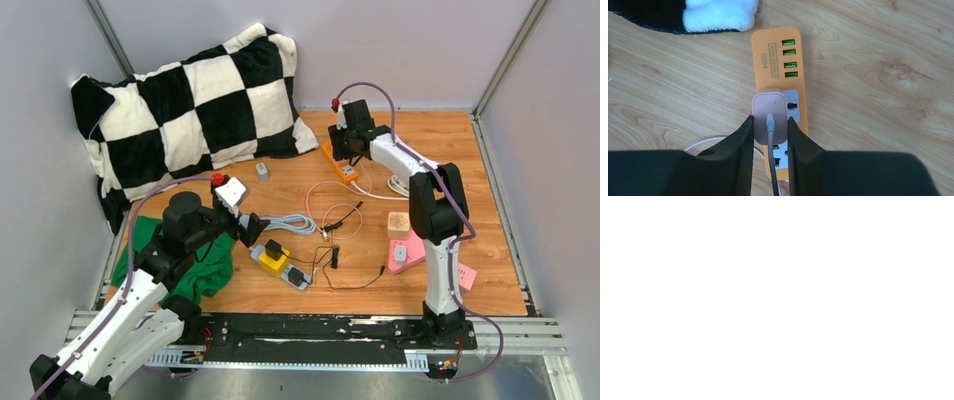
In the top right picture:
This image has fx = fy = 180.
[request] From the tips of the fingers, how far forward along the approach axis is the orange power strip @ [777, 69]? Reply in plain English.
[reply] The gripper's remaining advance to be level with the orange power strip @ [777, 69] is 5.0 cm.
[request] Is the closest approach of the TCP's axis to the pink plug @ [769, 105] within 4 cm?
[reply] Yes
